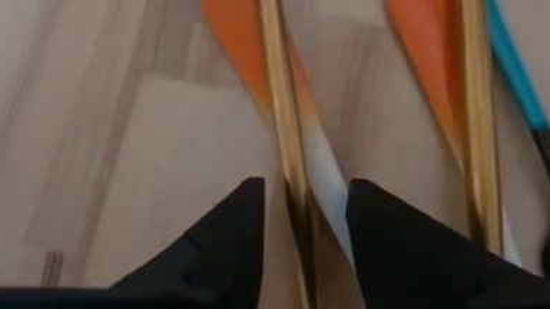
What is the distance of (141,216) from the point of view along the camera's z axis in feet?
0.372

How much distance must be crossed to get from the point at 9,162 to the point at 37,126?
0.44 inches

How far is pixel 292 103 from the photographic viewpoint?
0.368 feet

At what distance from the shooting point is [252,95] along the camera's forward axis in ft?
0.376

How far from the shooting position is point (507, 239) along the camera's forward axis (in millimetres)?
103

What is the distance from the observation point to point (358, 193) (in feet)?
0.325

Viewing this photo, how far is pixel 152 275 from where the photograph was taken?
6.3cm

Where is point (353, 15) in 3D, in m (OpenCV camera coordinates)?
(0.020, -0.036, 0.117)

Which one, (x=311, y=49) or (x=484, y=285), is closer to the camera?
(x=484, y=285)

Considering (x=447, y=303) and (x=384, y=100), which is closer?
(x=447, y=303)

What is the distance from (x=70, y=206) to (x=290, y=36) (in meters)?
0.069

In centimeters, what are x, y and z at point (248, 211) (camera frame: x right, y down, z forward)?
(-0.5, 1.0, 8.6)

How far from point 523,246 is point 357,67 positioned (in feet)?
0.184

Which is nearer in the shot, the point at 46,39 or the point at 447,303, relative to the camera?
the point at 447,303

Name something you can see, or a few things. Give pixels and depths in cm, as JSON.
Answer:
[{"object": "slim gold handle", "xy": [272, 49], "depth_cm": 11.4}]

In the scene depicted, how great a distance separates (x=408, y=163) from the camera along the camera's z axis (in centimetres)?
11.0

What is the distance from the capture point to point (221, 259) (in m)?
0.068
